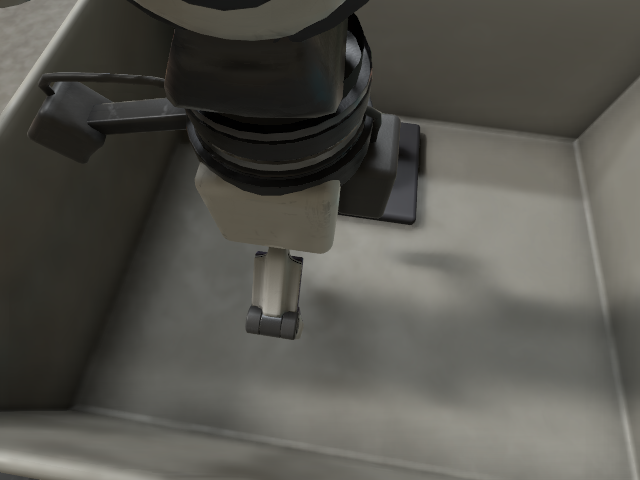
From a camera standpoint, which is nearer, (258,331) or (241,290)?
(258,331)

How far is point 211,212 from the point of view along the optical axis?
0.143 m

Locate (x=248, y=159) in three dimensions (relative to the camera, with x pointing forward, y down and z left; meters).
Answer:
(0.116, -0.026, 0.023)

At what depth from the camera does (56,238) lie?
261 millimetres

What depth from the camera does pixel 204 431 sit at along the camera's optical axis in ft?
0.975

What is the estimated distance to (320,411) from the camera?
306 mm

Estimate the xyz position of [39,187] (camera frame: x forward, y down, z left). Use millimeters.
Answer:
(240, -35, 186)

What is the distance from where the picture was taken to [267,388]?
12.32 inches

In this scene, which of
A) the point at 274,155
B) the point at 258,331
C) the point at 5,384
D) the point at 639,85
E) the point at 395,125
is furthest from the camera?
the point at 639,85

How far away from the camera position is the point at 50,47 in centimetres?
23.7

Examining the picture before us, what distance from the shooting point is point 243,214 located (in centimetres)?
13.9

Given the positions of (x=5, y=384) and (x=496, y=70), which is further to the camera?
(x=496, y=70)

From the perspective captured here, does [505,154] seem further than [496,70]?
Yes

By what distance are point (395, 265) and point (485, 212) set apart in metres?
0.119

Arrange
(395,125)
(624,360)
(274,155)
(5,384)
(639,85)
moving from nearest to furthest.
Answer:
(274,155) < (395,125) < (5,384) < (624,360) < (639,85)

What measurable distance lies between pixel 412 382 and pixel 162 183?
32.3 cm

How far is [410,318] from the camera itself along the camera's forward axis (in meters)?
0.340

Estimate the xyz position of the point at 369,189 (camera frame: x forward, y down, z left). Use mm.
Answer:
(146, -20, -20)

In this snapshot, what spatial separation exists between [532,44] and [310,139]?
33.9 cm

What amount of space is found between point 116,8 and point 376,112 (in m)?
0.279

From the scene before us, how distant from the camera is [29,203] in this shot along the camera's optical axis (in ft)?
0.770

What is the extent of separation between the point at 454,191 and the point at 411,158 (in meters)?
0.060

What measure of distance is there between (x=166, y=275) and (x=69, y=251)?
0.299ft
